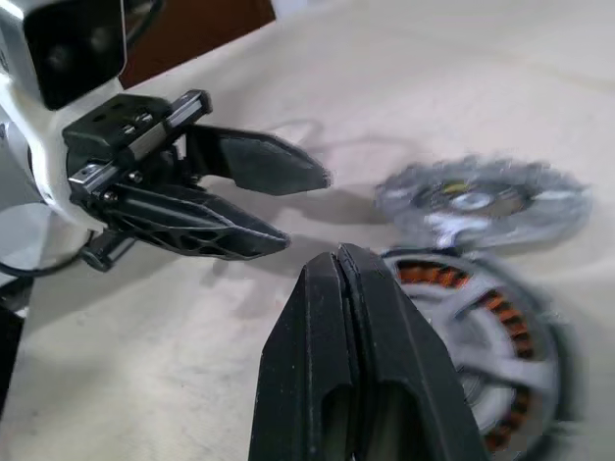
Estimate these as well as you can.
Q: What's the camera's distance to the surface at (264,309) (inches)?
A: 7.7 inches
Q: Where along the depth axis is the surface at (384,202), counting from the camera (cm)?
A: 20.8 centimeters
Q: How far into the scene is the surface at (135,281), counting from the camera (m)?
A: 0.239 meters
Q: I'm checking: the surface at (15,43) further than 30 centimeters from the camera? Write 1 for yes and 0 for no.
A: 0
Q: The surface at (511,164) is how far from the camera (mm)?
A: 194 millimeters
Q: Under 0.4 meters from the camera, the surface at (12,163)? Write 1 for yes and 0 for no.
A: 1
